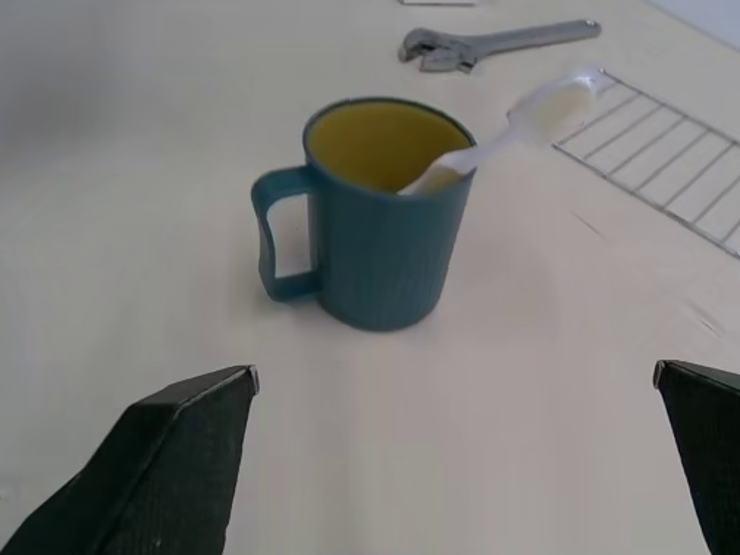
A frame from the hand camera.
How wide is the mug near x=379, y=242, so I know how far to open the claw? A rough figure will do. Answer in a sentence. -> The width across the mug near x=379, y=242 works out to 9 cm.
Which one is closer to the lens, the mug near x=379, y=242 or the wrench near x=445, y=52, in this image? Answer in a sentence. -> From the camera's viewpoint, the closer of the mug near x=379, y=242 and the wrench near x=445, y=52 is the mug.
